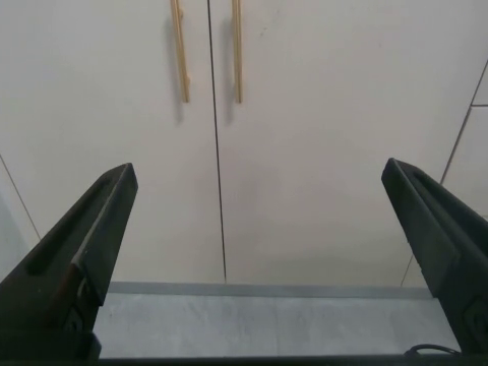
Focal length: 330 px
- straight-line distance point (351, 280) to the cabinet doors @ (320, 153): 326 millimeters
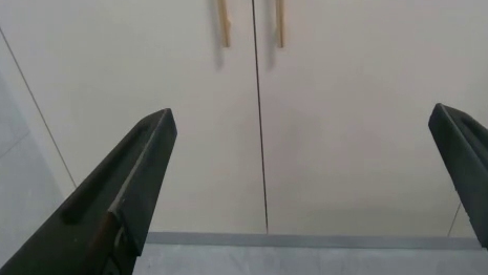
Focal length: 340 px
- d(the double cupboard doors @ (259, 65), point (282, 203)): 292 millimeters
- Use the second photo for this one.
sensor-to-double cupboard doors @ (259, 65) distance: 516 millimeters
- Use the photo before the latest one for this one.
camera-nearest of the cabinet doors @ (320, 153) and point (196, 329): the cabinet doors @ (320, 153)
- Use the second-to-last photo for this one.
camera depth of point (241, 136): 531 millimeters
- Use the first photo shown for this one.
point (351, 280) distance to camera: 715 millimeters
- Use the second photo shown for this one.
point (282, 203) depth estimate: 676 millimeters
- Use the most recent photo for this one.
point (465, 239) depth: 738 millimeters
